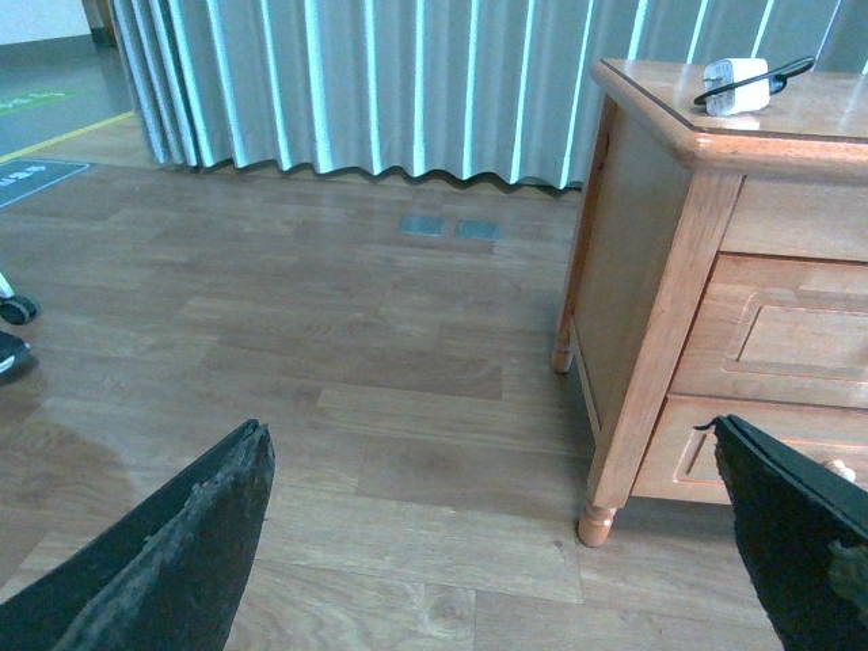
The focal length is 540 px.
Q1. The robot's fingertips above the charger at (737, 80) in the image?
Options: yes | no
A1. no

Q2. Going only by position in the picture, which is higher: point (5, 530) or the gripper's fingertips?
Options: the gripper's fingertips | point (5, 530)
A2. the gripper's fingertips

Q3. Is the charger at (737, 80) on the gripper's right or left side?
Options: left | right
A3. right

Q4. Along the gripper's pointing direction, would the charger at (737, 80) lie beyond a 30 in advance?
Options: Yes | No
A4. No

